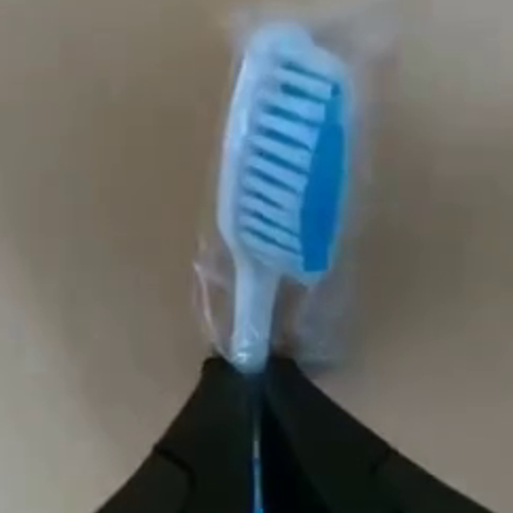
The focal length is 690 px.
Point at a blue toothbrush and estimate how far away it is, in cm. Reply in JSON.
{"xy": [287, 140], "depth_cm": 8.7}
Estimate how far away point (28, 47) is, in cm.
8.6
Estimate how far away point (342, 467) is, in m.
0.07
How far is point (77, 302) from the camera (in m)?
0.10
